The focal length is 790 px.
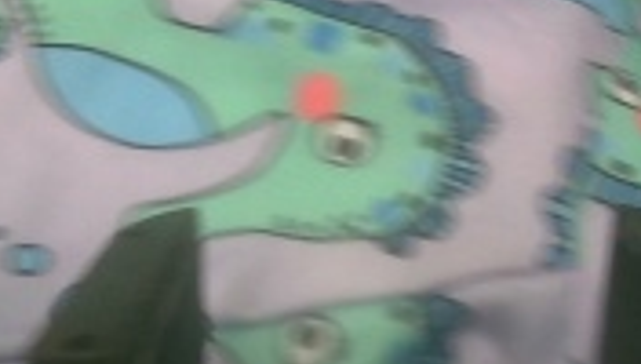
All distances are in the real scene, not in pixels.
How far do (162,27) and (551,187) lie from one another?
0.08 meters

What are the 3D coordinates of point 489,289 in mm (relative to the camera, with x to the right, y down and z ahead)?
(27, 17, 125)

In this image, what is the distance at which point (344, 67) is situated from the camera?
0.14m

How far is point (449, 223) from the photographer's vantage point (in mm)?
129

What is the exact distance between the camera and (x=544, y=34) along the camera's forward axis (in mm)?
146

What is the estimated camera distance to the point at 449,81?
140 mm

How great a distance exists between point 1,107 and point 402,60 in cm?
7.2

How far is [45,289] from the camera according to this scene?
0.12 m

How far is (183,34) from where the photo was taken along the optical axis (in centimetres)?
14.7

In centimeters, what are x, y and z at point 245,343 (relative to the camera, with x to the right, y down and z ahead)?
(-1.2, 2.5, 12.3)

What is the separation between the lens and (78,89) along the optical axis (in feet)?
0.47

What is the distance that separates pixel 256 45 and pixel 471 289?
5.8cm

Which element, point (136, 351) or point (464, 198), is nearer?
point (136, 351)

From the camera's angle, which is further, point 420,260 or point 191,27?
point 191,27

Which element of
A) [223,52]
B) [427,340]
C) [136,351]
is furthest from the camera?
[223,52]

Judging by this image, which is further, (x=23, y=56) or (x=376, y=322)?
(x=23, y=56)

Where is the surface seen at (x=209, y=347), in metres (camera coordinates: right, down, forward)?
(-0.017, 0.025, 0.120)

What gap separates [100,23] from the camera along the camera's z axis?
14.9 centimetres

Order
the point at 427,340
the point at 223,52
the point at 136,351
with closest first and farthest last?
the point at 136,351 < the point at 427,340 < the point at 223,52

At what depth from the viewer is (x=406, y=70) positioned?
14.1 cm

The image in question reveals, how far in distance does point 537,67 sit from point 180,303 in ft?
0.28

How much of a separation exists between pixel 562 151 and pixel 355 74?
39 mm
